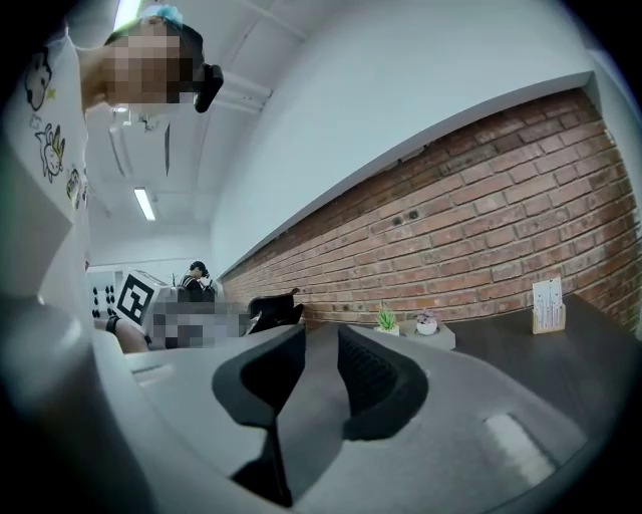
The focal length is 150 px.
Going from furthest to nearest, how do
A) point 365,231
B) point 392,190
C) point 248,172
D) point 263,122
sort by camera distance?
point 248,172, point 263,122, point 365,231, point 392,190

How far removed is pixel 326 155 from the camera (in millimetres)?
634

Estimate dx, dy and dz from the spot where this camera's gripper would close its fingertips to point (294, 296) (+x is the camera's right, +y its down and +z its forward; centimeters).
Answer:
(-20.0, 28.2, 103.7)

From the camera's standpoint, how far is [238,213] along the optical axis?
157.8 centimetres

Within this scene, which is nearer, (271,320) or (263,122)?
(271,320)

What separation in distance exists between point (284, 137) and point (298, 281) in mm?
1015

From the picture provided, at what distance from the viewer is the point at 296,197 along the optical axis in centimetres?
81.5

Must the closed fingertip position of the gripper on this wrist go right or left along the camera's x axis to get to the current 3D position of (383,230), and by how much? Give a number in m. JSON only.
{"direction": "right", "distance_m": 0.274}

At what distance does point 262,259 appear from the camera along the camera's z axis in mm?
1518

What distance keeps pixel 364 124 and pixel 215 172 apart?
2465mm

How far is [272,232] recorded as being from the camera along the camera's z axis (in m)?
1.056

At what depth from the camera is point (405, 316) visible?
57.1 centimetres

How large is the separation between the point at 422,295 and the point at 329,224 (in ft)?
1.884

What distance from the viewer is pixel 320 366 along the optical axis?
44.2cm

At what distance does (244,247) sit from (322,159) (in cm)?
122.6

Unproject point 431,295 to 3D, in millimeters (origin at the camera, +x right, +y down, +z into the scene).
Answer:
(423, 162, 498)

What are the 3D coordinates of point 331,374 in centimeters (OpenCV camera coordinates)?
(3.1, 36.6, 38.7)

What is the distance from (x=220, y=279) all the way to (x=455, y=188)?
163.15 inches

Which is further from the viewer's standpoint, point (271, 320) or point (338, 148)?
point (271, 320)

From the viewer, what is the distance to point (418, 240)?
0.524m

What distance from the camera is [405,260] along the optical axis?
566 mm

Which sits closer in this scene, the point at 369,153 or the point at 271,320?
the point at 369,153

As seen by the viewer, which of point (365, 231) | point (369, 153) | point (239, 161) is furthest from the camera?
point (239, 161)

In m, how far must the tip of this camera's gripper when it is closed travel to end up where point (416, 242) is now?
0.573

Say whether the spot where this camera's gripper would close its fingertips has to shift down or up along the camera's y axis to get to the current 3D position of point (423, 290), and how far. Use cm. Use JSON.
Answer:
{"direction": "down", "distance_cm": 9.2}

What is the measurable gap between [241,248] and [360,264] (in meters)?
1.378

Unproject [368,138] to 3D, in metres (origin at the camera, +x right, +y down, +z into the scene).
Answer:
(0.179, -0.437, 0.482)
